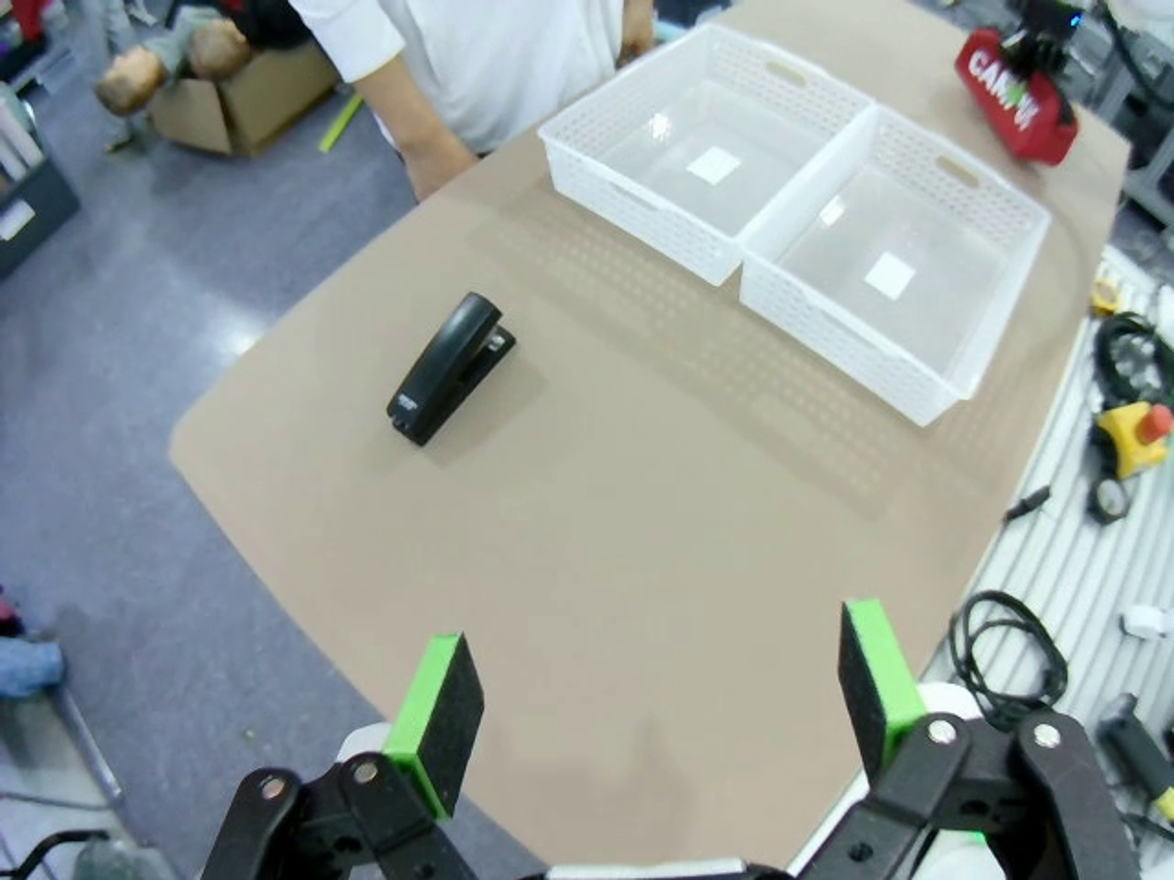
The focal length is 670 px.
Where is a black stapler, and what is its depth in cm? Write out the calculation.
Pixel: (470, 343)
Edge pixels: (396, 429), (498, 311)
Apparent span = sqrt((498 - 396)^2 + (429 - 311)^2) = 156 px
Real span: about 11.7 cm
Distance = focal length * real span / apparent span = 670 * 11.7 / 156 = 50.2 cm
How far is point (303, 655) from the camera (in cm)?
130.9
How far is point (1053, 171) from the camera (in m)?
0.662
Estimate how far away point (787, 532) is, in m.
0.478
